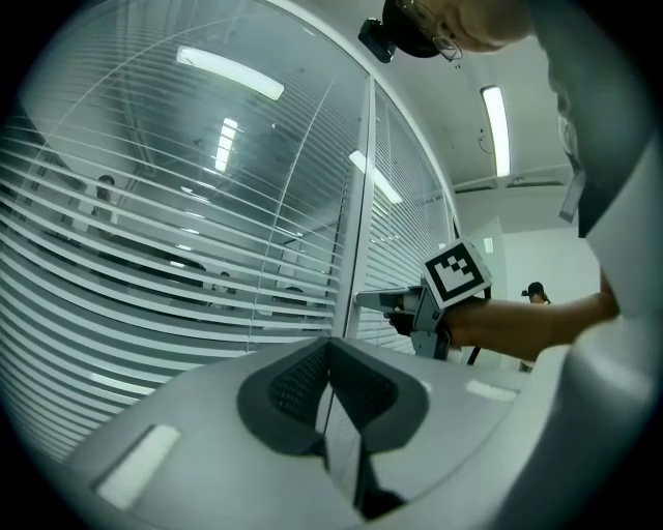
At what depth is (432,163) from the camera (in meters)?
1.017

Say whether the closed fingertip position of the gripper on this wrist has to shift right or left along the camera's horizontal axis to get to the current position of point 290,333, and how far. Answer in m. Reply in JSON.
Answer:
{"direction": "left", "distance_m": 0.077}

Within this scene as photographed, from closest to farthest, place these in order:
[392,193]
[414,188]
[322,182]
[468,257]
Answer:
[468,257] → [322,182] → [392,193] → [414,188]

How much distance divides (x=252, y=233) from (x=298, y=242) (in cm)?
8.3

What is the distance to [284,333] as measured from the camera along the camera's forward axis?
0.773ft

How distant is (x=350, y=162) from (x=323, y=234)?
24.1cm

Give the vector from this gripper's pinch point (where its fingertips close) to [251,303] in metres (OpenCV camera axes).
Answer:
(-0.125, 0.006, 0.099)

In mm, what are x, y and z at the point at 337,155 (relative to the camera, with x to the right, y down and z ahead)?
(14, -275, 355)

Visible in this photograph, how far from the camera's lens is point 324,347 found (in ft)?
0.309

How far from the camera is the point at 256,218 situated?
0.229 metres

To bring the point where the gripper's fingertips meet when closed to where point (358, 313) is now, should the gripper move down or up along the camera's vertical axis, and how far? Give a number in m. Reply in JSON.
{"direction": "down", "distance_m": 0.051}

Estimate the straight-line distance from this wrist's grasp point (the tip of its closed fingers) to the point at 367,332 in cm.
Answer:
29.6

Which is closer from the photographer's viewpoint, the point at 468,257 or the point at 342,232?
the point at 468,257

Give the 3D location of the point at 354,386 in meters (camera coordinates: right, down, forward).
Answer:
(0.013, 0.069, 0.073)

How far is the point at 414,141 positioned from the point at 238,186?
1208mm

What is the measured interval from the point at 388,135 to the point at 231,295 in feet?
2.784

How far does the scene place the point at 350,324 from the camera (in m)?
0.296

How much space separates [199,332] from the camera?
0.510 feet

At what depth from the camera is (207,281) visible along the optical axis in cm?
17.2

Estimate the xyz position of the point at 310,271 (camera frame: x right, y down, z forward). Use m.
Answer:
(-0.038, 0.016, 0.273)

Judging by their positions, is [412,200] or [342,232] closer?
[342,232]

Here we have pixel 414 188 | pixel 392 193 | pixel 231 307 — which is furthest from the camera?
pixel 414 188

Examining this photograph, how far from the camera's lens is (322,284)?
11.93 inches

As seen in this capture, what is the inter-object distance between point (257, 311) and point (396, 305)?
201 millimetres

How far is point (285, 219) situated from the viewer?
0.252 meters

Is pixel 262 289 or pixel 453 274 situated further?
pixel 262 289

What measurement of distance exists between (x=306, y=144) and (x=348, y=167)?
0.129 meters
